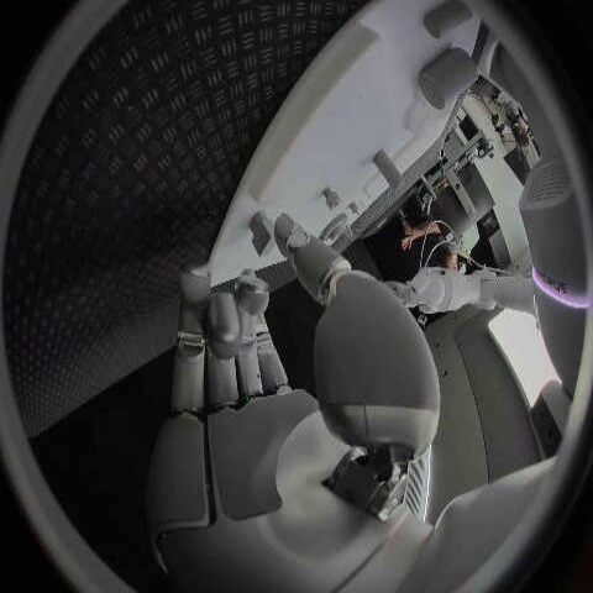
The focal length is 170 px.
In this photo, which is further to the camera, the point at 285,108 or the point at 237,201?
the point at 237,201

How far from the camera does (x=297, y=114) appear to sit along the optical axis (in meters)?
0.065

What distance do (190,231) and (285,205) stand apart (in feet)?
0.232

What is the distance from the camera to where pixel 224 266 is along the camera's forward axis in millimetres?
160

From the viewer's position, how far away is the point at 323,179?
12.5 cm

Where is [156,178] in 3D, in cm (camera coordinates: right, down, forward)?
(-6.2, -4.3, 5.4)

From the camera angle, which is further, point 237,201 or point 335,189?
point 335,189

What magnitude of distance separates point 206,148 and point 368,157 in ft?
0.495

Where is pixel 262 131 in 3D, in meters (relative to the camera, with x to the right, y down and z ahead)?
(-0.016, -0.073, 0.075)

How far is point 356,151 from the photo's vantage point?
11.4 cm

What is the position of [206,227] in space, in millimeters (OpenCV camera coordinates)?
(-60, -38, 105)

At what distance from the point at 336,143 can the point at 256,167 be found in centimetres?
5.7

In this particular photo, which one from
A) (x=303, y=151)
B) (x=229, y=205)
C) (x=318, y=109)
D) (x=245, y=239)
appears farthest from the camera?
(x=245, y=239)

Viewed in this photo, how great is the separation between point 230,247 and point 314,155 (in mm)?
93

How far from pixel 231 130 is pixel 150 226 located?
2.36 inches

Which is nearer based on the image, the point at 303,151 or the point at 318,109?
the point at 318,109

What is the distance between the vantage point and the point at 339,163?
0.117 m

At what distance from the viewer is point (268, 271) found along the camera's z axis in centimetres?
28.6

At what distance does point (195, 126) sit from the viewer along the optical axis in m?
0.050

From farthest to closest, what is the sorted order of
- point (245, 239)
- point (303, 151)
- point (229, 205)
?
point (245, 239), point (229, 205), point (303, 151)

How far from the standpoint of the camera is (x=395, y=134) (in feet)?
0.426

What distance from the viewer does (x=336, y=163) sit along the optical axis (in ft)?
0.380

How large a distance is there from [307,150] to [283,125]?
19 mm
